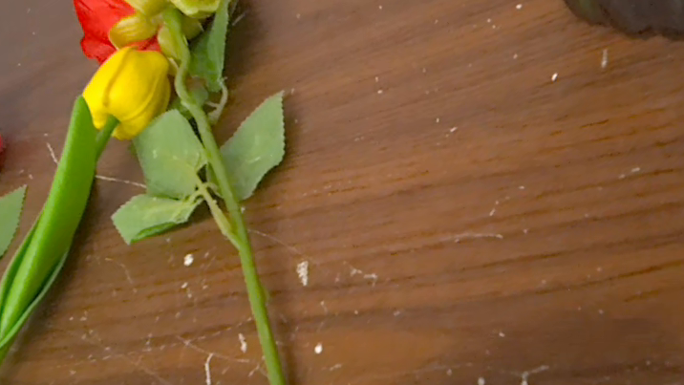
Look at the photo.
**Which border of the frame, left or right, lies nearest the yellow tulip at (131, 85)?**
left

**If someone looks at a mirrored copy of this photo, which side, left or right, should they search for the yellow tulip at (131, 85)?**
right

